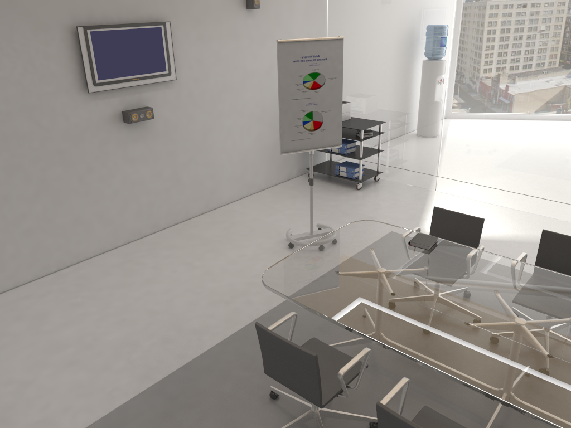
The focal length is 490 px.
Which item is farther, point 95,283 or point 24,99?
point 95,283

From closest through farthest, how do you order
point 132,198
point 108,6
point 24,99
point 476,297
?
1. point 476,297
2. point 24,99
3. point 108,6
4. point 132,198

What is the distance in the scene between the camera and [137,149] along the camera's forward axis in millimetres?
5250

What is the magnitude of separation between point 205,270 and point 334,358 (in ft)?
7.19

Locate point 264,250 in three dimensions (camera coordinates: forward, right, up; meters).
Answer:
(5.21, -0.22, -0.38)

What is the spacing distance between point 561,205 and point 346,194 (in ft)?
8.35

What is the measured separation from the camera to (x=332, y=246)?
3671 mm

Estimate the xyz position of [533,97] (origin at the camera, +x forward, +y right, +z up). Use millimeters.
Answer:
(5511, 2763, 1302)

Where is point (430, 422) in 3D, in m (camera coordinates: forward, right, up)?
(2.49, 0.73, -1.05)

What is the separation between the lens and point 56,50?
14.4ft

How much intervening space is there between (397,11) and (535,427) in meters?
5.06

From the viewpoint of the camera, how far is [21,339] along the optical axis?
3.91 metres

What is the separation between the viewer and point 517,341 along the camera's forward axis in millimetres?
2597

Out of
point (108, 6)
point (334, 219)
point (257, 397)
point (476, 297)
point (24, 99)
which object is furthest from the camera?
point (334, 219)

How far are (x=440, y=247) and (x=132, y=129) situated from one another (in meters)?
3.32

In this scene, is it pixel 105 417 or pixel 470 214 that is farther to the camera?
pixel 470 214

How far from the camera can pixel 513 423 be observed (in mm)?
3010

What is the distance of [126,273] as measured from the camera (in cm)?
483

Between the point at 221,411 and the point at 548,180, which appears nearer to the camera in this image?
the point at 221,411

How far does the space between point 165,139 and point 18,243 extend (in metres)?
1.83

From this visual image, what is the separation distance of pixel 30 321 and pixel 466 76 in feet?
17.4

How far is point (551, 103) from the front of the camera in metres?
5.41

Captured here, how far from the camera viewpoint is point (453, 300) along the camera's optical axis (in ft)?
9.74
